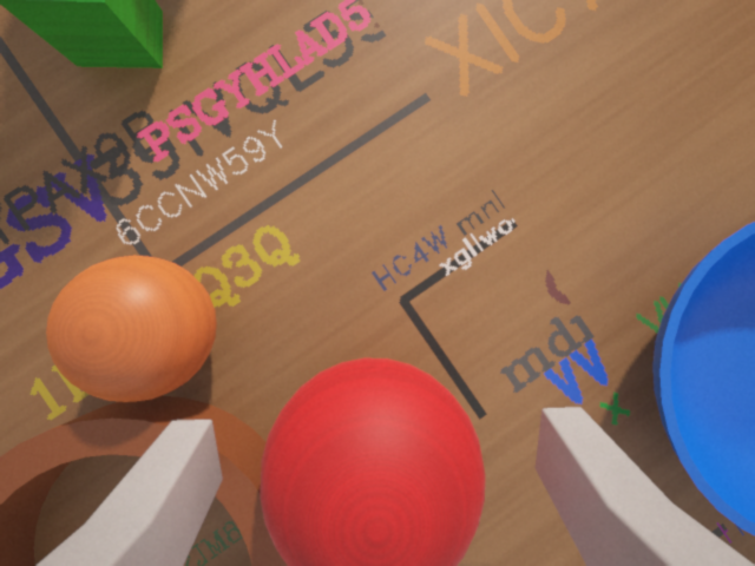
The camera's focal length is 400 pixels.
[request] whats the distance to the ball near (372, 471) from the gripper fingers
1: 1.0 centimeters 2: 0.4 centimeters 3: 2.1 centimeters 4: 0.2 centimeters
[reply] 3
[request] whats the distance to the ball near (131, 328) from the gripper fingers
1: 6.5 centimeters 2: 11.6 centimeters
[reply] 1
[request] whats the distance to the block from the gripper fingers
1: 91.0 centimeters 2: 26.0 centimeters 3: 13.9 centimeters 4: 48.7 centimeters
[reply] 3
[request] whats the distance to the surface at (714, 252) from the gripper fingers
1: 7.2 centimeters 2: 10.7 centimeters
[reply] 2
